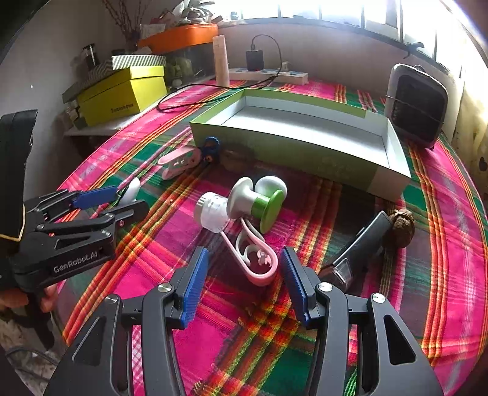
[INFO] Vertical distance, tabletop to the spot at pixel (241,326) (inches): 0
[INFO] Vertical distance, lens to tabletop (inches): 5
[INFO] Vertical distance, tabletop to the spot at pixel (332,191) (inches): 0
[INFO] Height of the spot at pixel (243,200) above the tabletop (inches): 1
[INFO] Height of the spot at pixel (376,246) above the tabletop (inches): 1
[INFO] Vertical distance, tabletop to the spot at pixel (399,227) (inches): 1
